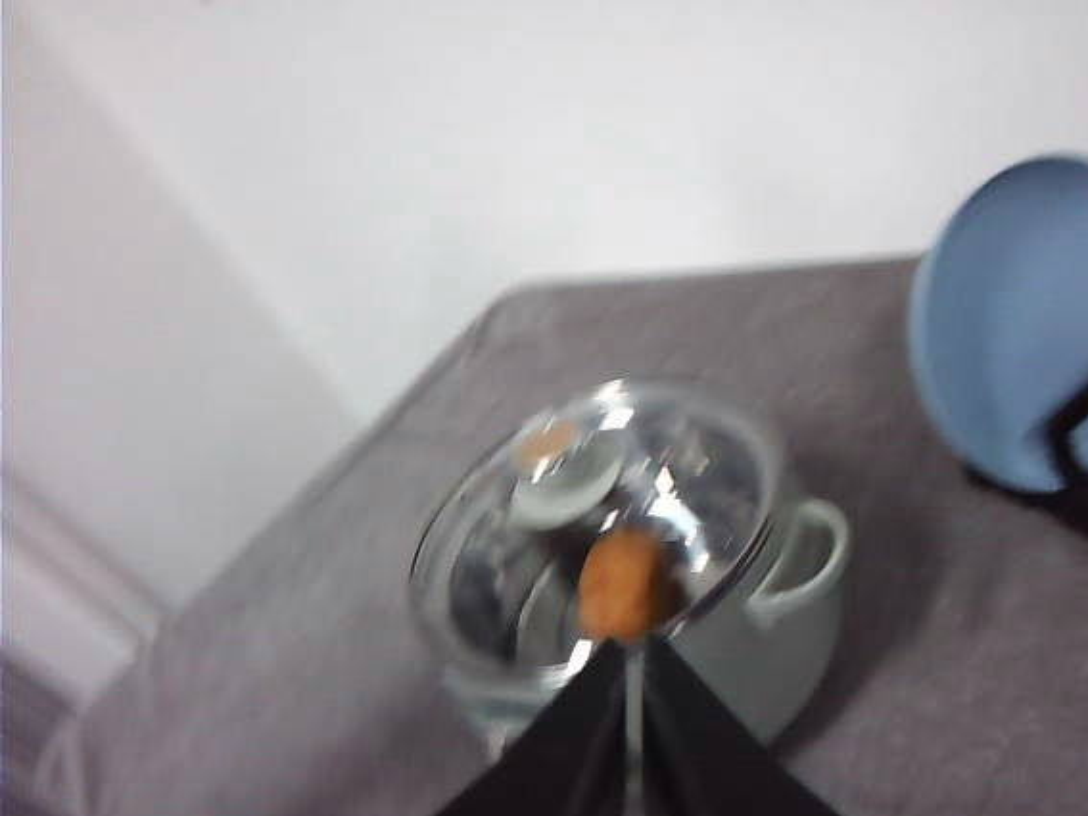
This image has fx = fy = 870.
Is the blue plate at x=1056, y=267 found to the left or right of the orange-brown potato in this wrist-cam image?
right

In the image, to move the orange-brown potato to the blue plate at x=1056, y=267, is the direction down or up?
up

Quick check: is the orange-brown potato less than 9 centimeters wide?
Yes

